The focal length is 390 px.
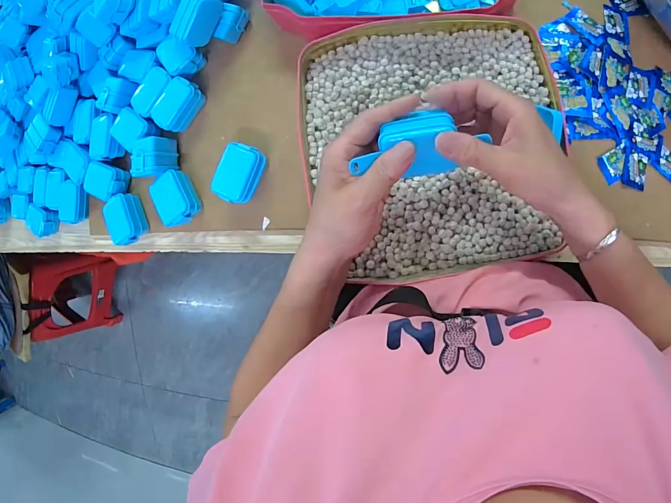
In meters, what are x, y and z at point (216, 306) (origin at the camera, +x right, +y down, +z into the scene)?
(-0.412, 0.180, 1.292)

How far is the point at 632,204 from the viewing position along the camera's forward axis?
0.35 m

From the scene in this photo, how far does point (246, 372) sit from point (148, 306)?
46.78 inches

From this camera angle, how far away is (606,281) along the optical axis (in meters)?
0.27

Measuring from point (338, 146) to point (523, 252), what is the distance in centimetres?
20.5

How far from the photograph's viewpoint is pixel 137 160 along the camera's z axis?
1.324ft

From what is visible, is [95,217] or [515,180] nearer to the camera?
[515,180]

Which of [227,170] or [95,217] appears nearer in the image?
[227,170]

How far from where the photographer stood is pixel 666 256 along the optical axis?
13.79 inches

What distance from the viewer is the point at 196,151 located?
457 mm

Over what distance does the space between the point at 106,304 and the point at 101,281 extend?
0.09 meters

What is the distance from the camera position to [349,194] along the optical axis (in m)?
0.28

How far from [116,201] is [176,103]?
0.470 feet

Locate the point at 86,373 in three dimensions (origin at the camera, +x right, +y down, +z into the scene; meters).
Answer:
(-1.185, 0.530, 1.490)

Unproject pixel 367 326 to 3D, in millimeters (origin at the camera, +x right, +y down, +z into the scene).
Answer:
(21, 51, 262)

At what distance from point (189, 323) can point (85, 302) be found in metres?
0.59

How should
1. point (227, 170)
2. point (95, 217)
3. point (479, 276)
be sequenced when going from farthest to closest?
point (95, 217) > point (227, 170) > point (479, 276)

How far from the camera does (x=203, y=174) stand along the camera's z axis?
0.46 metres

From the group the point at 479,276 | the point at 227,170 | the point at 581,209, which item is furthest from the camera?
the point at 227,170

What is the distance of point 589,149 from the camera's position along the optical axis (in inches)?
13.95

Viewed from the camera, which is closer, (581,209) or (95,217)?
(581,209)

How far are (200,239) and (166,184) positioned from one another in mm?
87

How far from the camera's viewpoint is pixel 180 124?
1.421ft
